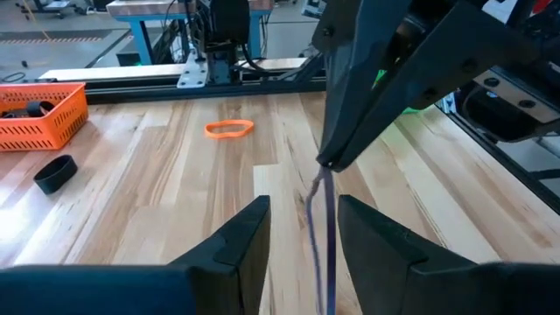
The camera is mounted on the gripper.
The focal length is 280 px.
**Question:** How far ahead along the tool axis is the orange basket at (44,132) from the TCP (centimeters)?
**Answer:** 26.1

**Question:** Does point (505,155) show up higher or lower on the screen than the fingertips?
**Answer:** higher

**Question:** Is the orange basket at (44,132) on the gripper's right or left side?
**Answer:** left

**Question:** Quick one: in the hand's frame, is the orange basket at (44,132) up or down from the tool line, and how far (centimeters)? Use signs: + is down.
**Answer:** 3.7

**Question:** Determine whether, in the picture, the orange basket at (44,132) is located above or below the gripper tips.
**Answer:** above

